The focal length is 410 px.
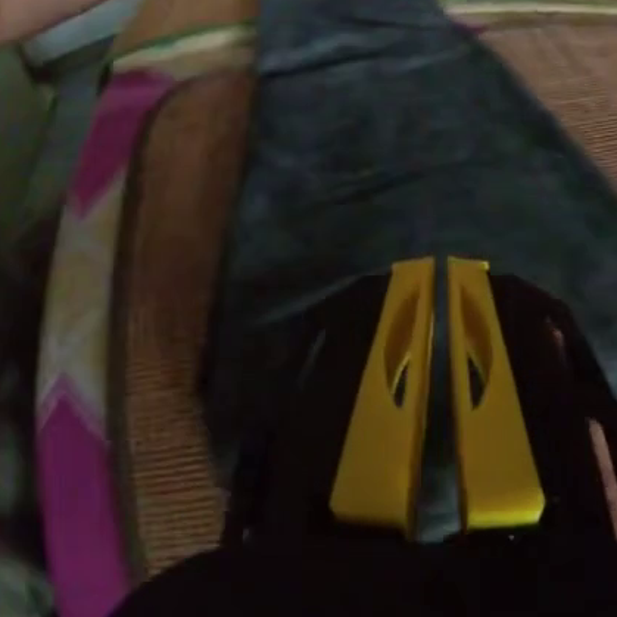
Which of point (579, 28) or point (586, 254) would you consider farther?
point (579, 28)

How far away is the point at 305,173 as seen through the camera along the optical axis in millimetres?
329

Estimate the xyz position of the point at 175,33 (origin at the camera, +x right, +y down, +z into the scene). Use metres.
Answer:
(-0.214, -0.370, 0.508)

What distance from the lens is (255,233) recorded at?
314mm

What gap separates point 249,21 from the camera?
483 mm

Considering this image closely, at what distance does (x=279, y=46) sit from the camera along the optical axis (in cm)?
41.5

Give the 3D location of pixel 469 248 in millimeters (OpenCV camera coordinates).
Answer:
(110, -41, 268)

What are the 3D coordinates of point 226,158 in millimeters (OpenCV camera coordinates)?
(-82, -135, 377)

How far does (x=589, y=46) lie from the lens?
37.2cm

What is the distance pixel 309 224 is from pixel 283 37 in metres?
0.27

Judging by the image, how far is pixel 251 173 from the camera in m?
0.34

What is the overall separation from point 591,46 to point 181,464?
0.62 metres

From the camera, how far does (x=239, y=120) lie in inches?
15.68

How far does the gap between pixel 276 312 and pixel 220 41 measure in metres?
0.40

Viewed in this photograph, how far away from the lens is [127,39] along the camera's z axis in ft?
1.77

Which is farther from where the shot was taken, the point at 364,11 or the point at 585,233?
the point at 364,11

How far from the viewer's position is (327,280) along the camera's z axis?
28.3cm

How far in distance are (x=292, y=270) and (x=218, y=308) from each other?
6.0 cm

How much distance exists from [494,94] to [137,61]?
18.52 inches

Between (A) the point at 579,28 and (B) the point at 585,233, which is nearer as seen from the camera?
(B) the point at 585,233

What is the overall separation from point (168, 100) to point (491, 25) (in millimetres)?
410
